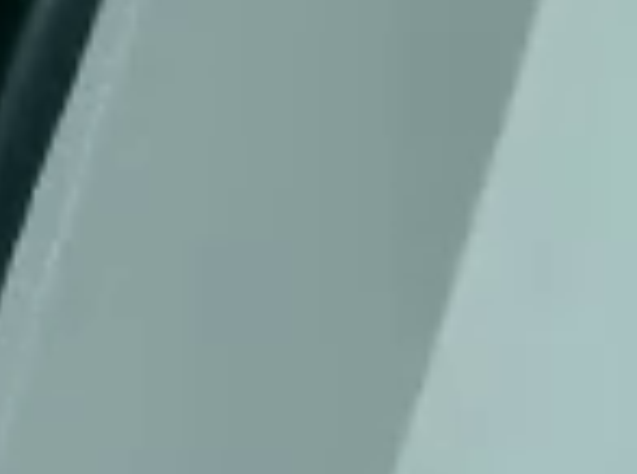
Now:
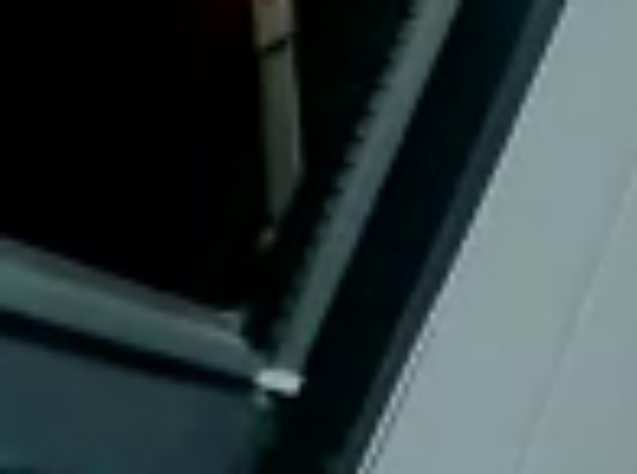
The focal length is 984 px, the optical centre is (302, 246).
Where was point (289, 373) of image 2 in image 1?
out of view
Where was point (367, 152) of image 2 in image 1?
out of view
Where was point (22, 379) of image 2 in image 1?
out of view
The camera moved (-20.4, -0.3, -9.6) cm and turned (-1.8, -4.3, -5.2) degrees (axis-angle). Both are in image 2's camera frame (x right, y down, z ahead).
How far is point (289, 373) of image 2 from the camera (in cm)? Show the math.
In image 1: out of view, so can't triangulate
Depth ≈ 54.0 cm
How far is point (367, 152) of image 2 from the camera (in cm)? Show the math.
In image 1: out of view, so can't triangulate
Depth ≈ 53.2 cm
